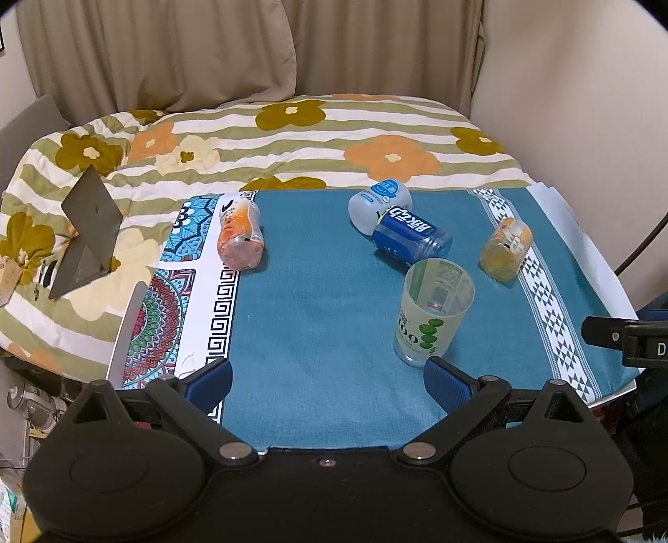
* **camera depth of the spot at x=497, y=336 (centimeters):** 34
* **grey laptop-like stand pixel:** x=85, y=238
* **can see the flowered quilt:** Yes.
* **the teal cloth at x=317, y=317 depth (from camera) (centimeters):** 36
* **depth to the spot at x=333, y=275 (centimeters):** 39
